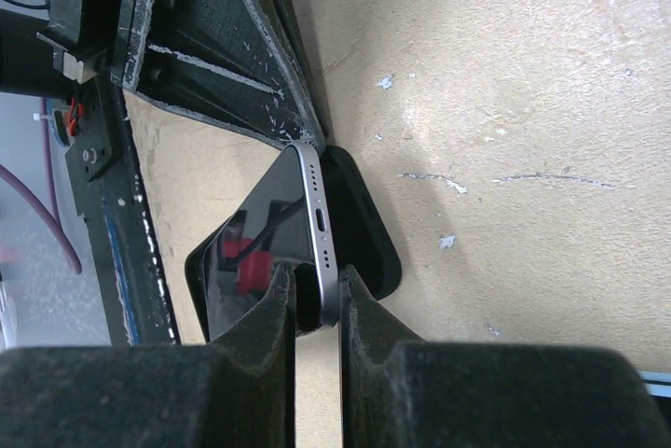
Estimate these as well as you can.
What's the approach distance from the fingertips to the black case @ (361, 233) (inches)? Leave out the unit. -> 1.0
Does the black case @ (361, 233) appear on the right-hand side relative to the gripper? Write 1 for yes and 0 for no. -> 1
